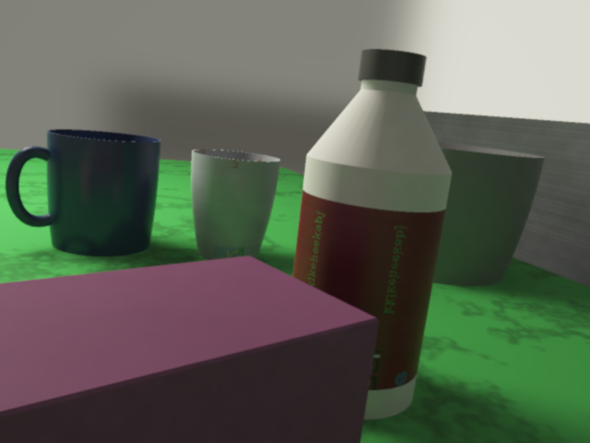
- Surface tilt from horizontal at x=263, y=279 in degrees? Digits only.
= 0
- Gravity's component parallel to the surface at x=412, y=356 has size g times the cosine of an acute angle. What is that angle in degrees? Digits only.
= 1
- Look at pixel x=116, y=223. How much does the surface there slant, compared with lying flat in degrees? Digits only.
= 86
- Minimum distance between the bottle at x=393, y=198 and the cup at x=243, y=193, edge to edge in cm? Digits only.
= 16
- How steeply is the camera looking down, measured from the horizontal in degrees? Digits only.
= 12
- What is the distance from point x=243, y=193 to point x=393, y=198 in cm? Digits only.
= 23
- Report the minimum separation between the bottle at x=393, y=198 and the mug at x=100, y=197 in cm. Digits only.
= 21
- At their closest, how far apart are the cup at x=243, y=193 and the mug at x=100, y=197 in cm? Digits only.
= 3
